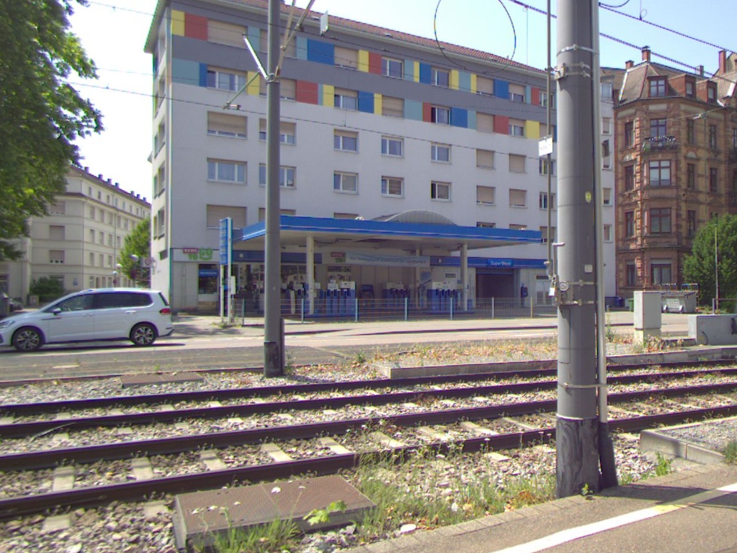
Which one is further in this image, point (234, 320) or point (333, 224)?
point (333, 224)

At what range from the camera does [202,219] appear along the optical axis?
130 feet

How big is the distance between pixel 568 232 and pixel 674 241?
145 ft

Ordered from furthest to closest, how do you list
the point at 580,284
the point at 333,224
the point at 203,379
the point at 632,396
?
the point at 333,224, the point at 203,379, the point at 632,396, the point at 580,284

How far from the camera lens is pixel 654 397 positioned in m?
9.24

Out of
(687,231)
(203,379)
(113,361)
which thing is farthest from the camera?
(687,231)

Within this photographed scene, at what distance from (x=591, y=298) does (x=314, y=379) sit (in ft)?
22.2

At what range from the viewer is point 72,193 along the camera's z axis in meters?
83.7

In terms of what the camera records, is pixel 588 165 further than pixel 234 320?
No

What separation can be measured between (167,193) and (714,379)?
34426mm

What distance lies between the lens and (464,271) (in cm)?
4775

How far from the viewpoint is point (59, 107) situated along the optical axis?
3598 centimetres

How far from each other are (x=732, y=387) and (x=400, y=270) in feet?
116

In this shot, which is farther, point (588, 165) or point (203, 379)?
point (203, 379)

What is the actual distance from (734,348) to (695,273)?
26.4m

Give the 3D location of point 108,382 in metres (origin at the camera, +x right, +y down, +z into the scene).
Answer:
(-4.15, 1.64, 10.59)

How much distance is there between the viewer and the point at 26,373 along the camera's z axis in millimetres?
10993

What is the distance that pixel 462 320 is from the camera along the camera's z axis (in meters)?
26.7

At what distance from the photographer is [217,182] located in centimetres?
4005

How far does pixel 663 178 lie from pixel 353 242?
23551mm

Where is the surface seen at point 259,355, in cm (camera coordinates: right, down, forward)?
(-217, 154, 1290)

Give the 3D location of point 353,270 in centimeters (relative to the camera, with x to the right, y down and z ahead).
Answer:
(-95, -41, 4384)

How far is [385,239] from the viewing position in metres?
42.3
